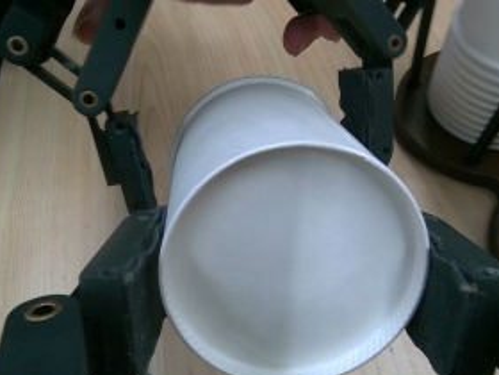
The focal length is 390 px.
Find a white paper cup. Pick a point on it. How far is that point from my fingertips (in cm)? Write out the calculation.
Where the fingertips would meet: at (277, 236), depth ~ 11.2 cm
White paper cup: at (296, 245), depth ~ 7.9 cm
Forward = object depth - fingertip depth = 7.9 - 11.2 = -3.3 cm
Right of the fingertips ~ 0.1 cm
Down from the fingertips ~ 0.0 cm
Straight-line distance = sqrt(forward**2 + right**2 + down**2) = sqrt((-3.3)**2 + 0.1**2 + 0.0**2) = 3.3 cm
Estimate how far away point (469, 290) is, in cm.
6.9
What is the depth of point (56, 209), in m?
0.246
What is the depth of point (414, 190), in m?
0.217
